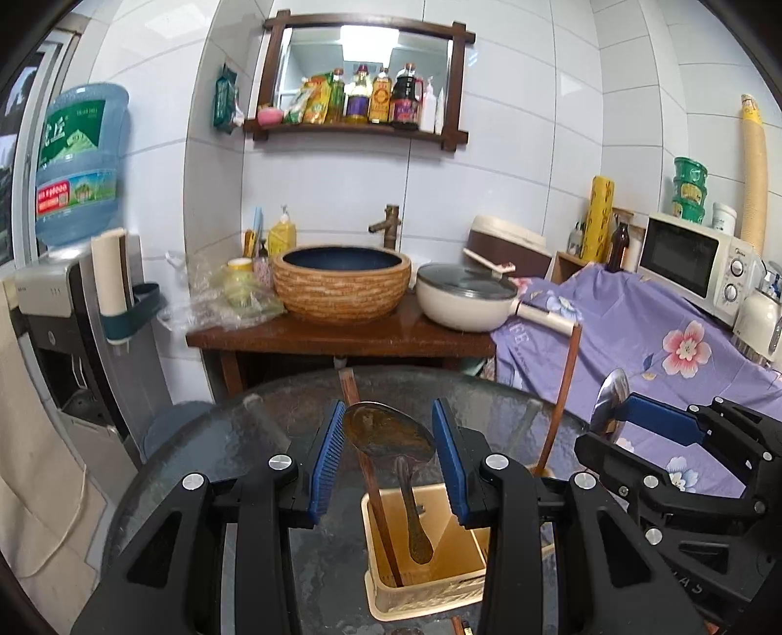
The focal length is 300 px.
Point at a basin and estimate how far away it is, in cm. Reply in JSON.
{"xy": [342, 284], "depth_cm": 65.7}
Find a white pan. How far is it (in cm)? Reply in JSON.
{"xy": [467, 301], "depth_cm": 69.3}
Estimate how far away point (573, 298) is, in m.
0.880
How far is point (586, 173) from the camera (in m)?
0.991
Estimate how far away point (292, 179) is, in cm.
91.5
